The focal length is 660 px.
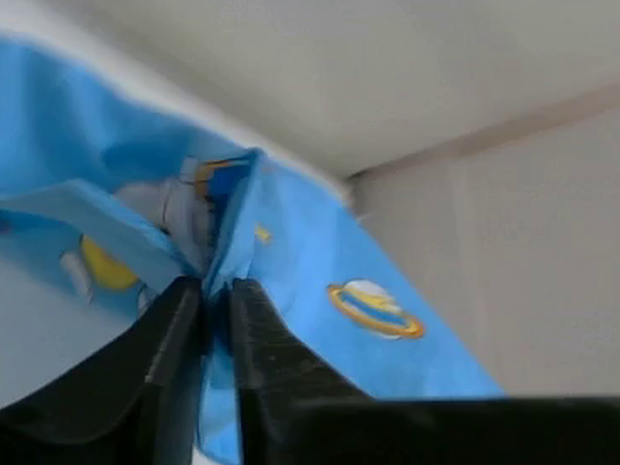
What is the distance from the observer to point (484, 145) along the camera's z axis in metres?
0.941

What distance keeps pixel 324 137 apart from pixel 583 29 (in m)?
0.328

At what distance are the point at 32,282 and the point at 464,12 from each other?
1.547 ft

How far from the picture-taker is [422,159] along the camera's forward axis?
0.985 m

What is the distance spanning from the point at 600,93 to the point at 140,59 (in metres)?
0.580

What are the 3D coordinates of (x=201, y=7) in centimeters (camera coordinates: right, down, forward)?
(-9.9, -20.5, 58.8)

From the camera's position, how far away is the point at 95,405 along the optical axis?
75 mm

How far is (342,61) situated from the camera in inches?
27.87

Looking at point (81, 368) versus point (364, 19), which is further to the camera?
point (364, 19)

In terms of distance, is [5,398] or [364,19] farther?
[364,19]

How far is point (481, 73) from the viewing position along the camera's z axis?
0.772 m

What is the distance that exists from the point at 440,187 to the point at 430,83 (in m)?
0.224

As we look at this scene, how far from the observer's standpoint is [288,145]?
0.853m

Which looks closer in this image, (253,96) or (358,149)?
(253,96)

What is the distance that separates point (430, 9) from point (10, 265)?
1.467 feet

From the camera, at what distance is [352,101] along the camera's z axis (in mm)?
800

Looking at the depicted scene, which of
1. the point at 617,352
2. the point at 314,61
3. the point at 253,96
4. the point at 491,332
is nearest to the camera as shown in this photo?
the point at 314,61

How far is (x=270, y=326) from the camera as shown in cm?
10.9

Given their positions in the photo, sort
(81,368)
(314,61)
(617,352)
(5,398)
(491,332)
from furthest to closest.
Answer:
(491,332) > (617,352) > (314,61) > (5,398) > (81,368)

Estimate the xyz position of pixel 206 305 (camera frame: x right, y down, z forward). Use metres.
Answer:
(-0.022, 0.015, 0.137)

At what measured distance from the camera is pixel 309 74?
2.380 ft

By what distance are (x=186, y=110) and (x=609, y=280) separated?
1.793 feet

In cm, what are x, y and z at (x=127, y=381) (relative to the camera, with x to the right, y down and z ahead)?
(-2.4, 2.0, 8.5)
